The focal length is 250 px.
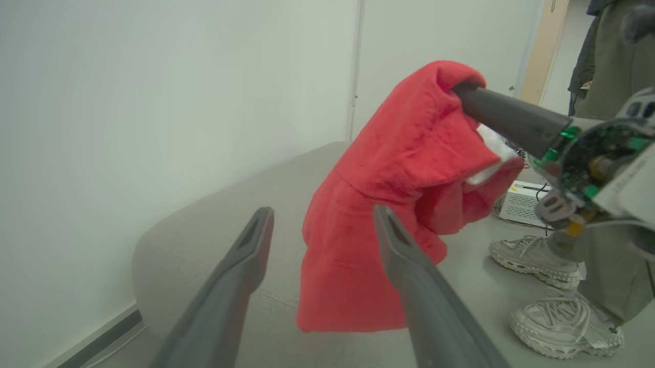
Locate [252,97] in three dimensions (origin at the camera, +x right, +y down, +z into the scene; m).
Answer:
(-0.264, -0.332, 0.855)

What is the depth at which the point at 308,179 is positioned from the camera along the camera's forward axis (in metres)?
0.74

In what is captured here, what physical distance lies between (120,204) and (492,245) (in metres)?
1.28

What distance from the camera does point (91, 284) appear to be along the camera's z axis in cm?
55.8

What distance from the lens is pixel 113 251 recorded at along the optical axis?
0.59 m

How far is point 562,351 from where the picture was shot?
0.59 meters

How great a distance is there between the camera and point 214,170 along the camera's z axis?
2.651ft

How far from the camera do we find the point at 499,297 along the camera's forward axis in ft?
2.74

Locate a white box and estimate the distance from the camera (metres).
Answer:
(521, 202), 1.242 metres

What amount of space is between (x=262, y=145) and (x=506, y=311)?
102.5 centimetres

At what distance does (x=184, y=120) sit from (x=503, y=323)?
1099 millimetres

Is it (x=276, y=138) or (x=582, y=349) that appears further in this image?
(x=276, y=138)

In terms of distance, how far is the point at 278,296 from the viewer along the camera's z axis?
1.232 feet

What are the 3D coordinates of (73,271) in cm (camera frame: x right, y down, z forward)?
(-56.2, 17.0, 51.7)

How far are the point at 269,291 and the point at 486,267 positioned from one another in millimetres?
952

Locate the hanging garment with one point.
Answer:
(410, 153)

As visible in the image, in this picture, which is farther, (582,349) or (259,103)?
(259,103)

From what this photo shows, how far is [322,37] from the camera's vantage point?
110.4cm

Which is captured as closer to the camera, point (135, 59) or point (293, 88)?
point (135, 59)
